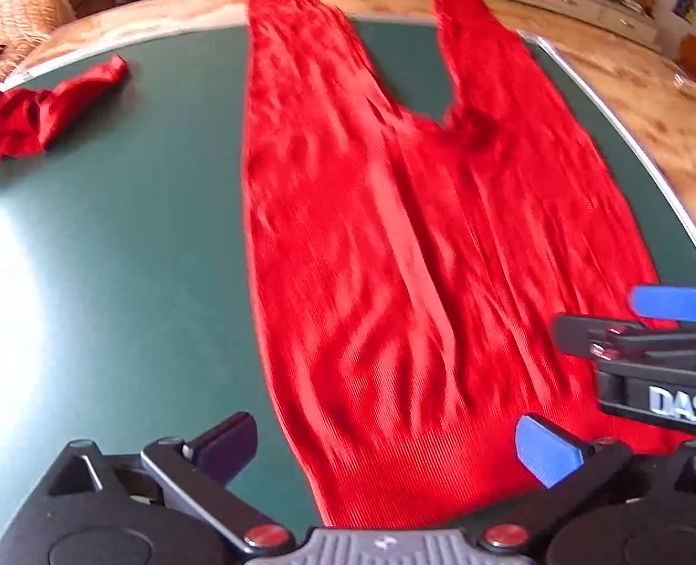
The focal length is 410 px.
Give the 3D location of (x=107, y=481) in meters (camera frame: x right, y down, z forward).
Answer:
(-0.052, 0.040, 0.068)

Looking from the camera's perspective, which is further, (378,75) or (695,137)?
(695,137)

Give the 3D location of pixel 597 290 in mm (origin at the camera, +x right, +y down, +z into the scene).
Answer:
(161, 3, 233)

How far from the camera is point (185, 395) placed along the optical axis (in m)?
0.187

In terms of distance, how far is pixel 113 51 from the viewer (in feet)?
1.345

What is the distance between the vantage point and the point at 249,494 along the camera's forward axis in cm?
16.3

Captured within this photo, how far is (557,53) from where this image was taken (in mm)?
463

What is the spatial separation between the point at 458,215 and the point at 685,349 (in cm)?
17.9

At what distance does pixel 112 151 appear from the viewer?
0.949ft

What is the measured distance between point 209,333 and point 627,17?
8.409 feet

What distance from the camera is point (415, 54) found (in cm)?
40.0

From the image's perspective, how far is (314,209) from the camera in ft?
0.835

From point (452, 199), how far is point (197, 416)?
0.204 m

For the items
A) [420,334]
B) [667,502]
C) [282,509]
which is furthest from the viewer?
[420,334]

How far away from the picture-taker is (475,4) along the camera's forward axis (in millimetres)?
585

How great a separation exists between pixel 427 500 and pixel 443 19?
0.562 m

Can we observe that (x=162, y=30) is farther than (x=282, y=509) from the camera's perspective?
Yes

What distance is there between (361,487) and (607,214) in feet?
0.895

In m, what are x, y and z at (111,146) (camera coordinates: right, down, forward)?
(-0.201, -0.117, 0.293)

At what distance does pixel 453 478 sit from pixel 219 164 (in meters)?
0.249

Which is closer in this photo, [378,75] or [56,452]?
[56,452]

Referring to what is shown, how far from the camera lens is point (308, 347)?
202 mm

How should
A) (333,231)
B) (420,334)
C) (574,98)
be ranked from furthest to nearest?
(574,98) > (333,231) > (420,334)
